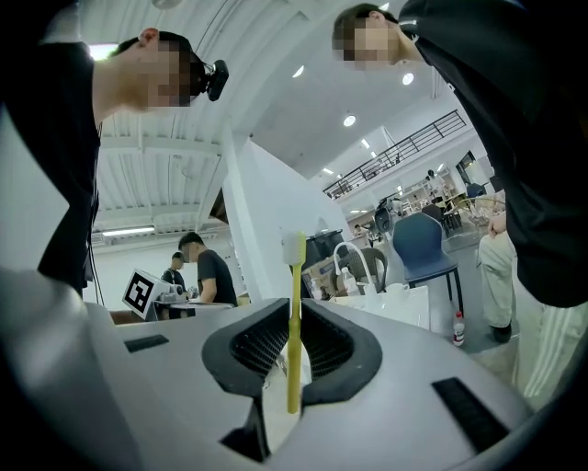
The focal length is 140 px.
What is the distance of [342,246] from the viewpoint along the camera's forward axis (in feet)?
7.565

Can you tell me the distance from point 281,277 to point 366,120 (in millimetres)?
6666

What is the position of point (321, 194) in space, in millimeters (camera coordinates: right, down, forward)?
(792, -1174, 4235)

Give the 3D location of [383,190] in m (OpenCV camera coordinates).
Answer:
(3.650, -1.711, 5.110)

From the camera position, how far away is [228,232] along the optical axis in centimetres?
419.3

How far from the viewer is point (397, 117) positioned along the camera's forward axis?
395.7 centimetres

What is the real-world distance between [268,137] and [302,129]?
1.384m

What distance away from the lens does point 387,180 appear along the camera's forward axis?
479.0cm

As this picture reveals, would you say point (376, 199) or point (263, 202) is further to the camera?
point (376, 199)

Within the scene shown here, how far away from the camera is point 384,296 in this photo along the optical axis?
23.47 inches

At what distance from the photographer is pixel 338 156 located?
19.265ft

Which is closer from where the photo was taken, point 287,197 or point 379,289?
point 379,289

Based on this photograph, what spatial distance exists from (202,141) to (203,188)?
1.020 metres

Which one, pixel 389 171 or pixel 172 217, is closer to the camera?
pixel 172 217

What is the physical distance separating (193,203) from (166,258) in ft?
6.547

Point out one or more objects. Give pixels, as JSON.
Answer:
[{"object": "toothbrush", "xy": [294, 304]}]

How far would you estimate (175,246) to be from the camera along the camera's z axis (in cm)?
335.3

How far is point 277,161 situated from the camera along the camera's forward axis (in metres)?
3.260
